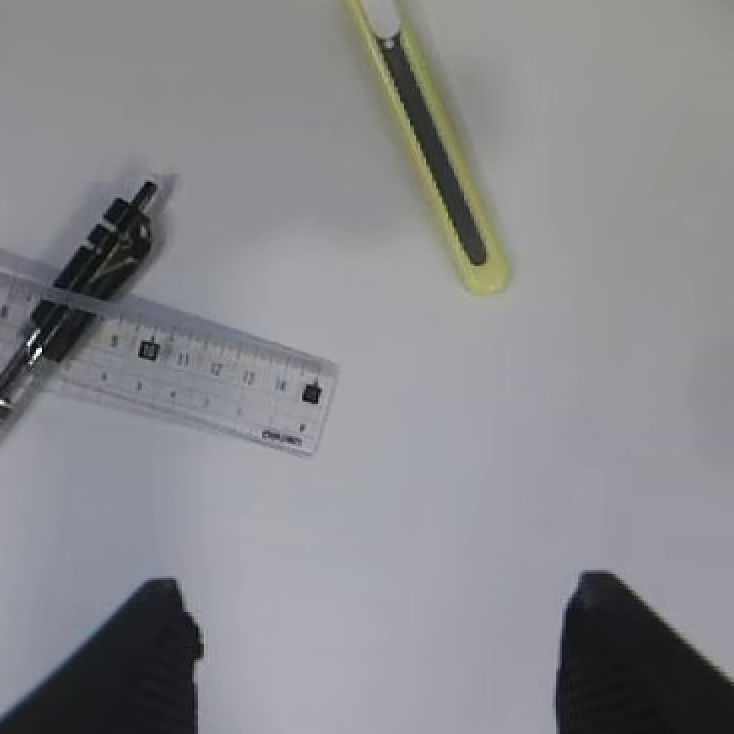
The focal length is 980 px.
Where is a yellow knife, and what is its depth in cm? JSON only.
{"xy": [429, 137], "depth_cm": 29.3}
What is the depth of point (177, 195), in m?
0.290
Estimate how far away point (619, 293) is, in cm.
31.1
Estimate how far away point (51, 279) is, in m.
0.286
